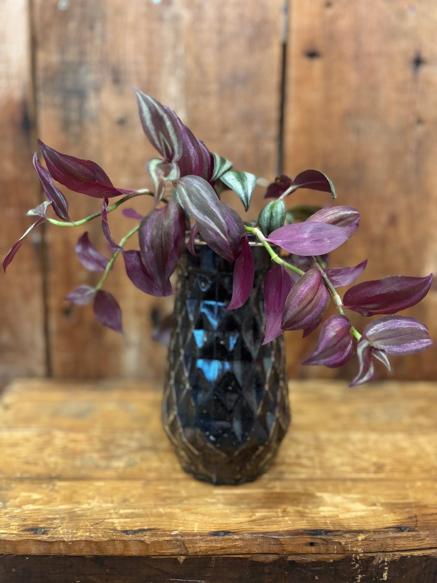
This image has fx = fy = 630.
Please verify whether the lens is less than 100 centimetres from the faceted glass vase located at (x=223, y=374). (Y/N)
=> Y.
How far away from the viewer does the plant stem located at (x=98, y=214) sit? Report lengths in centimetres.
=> 39.8 centimetres.
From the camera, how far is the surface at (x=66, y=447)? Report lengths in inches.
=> 20.9 inches.
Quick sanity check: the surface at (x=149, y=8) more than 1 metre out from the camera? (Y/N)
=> N.
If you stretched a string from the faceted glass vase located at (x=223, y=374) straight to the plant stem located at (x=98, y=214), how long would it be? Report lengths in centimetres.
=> 14.4 centimetres.
